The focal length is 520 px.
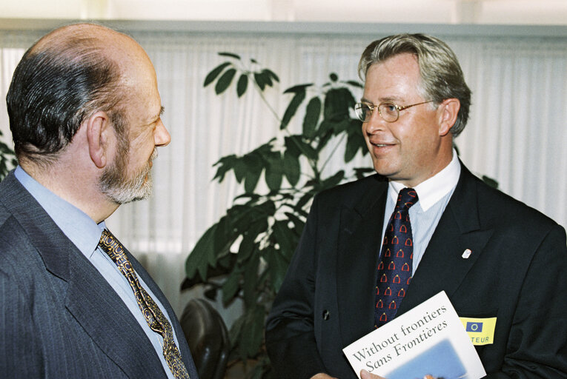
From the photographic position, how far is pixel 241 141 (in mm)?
5402

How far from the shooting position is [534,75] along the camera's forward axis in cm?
531

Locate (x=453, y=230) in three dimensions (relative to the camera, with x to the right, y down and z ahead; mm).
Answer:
(465, 113, 1426)

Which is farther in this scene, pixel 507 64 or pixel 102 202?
pixel 507 64

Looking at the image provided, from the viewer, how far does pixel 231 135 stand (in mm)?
5422

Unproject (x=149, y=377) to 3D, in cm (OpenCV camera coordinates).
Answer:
(-24, 34, 95)

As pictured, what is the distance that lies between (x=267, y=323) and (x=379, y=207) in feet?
1.64

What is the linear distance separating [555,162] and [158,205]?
4139 mm

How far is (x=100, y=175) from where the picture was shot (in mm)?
988

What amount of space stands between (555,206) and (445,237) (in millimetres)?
4584

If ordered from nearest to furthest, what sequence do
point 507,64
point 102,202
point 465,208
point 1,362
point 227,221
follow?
point 1,362
point 102,202
point 465,208
point 227,221
point 507,64

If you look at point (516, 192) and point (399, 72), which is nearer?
point (399, 72)

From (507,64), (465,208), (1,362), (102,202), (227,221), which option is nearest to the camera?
(1,362)

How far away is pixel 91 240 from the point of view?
3.26ft

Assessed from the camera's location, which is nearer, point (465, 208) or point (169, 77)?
point (465, 208)

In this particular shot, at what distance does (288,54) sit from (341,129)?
3127 mm

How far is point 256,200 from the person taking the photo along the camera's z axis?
2465 millimetres

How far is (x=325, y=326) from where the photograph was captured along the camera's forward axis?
150cm

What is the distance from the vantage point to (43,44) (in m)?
0.93

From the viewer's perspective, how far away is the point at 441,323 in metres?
1.25

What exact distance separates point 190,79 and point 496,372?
15.4 ft

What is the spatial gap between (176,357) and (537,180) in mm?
5133

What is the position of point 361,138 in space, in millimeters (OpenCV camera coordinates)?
(365, -241, 2439)
